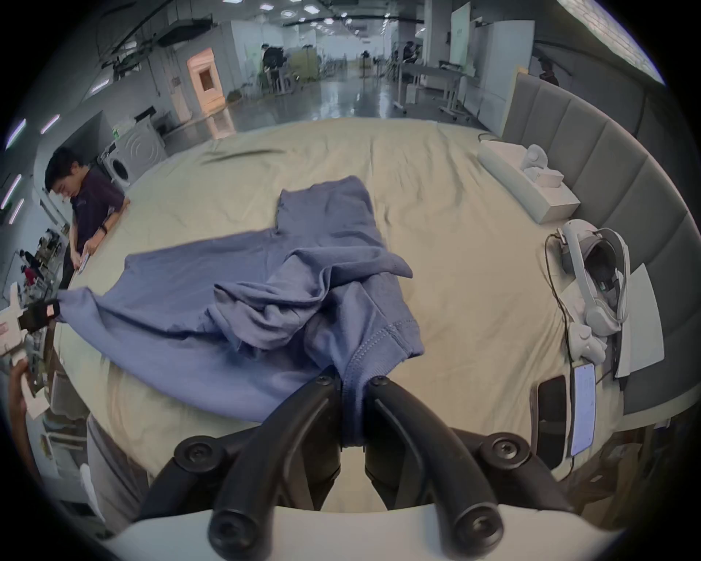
[request] So how far is the spot at x=519, y=243 from the spot at x=302, y=175?
(A) 49.2 cm
(B) 29.0 cm
[reply] (A)
[request] How far away from the viewer does the spot at x=453, y=114 sit?
(A) 926.8 cm
(B) 444.1 cm
(C) 212.8 cm
[reply] (C)
[request] Is the spot at x=302, y=175 less than 30 cm from the camera?
(A) No
(B) Yes
[reply] (A)
[request] What is the depth value of the spot at x=343, y=163?
(A) 93.6 cm
(B) 45.6 cm
[reply] (B)
[request] Am I right that the spot at x=328, y=189 is closer to the camera than the spot at x=196, y=293, or not?
(A) Yes
(B) No
[reply] (B)
[request] Which sits closer to the camera, the spot at x=519, y=243 or the spot at x=422, y=309, in this frame?
(A) the spot at x=422, y=309
(B) the spot at x=519, y=243
[reply] (A)
[request] For the log: distance between the spot at x=422, y=309 and the spot at x=196, y=293?
(A) 33.7 cm
(B) 16.7 cm
[reply] (A)
